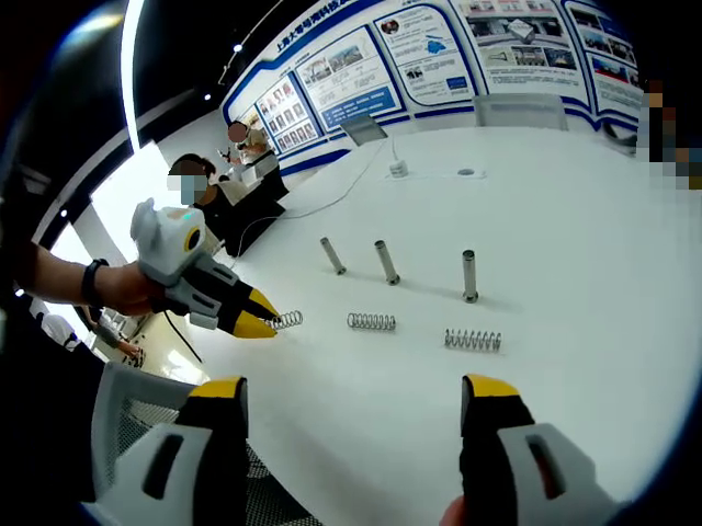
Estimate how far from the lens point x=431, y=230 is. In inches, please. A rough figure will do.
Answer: Roughly 13 inches.
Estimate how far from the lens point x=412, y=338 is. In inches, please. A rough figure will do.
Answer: Roughly 8 inches.
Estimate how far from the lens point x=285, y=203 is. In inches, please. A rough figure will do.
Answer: Roughly 30 inches.
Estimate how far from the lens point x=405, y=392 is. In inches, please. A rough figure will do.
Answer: Roughly 7 inches.
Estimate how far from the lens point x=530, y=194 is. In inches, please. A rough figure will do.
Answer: Roughly 12 inches.
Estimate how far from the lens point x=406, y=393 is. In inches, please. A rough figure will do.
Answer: Roughly 7 inches.
